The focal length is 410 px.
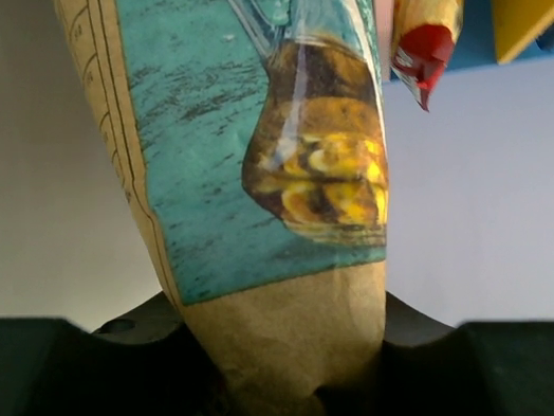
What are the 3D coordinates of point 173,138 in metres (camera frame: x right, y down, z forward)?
(-0.018, -0.012, 0.074)

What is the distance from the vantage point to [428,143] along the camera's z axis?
62.4 centimetres

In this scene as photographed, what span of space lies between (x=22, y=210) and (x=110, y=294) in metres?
0.058

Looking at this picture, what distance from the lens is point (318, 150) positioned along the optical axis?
73 millimetres

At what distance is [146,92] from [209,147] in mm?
16

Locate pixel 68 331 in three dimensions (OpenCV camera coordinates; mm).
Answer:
(-20, 12, 40)

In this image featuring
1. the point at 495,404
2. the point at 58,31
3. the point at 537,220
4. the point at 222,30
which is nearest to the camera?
the point at 495,404

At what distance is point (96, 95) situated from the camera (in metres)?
0.081

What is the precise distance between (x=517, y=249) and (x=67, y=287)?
0.627 m

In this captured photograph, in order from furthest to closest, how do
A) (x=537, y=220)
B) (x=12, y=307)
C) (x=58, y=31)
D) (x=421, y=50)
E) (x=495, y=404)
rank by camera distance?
(x=537, y=220)
(x=421, y=50)
(x=58, y=31)
(x=12, y=307)
(x=495, y=404)

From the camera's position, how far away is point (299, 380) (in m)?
0.074

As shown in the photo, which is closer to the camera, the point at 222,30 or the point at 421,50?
the point at 222,30

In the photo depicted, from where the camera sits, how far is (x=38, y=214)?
156mm

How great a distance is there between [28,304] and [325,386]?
0.122m

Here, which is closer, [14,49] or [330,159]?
[330,159]

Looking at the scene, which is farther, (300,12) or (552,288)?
(552,288)

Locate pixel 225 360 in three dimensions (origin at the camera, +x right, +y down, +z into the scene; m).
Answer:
(-0.010, 0.029, 0.080)

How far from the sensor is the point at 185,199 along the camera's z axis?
0.243 ft

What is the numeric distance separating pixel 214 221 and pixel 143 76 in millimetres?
29

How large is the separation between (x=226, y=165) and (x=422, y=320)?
47 millimetres

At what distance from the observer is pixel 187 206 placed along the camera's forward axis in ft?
0.243

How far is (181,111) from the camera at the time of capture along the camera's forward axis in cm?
7.3

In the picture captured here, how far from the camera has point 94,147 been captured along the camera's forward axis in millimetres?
188
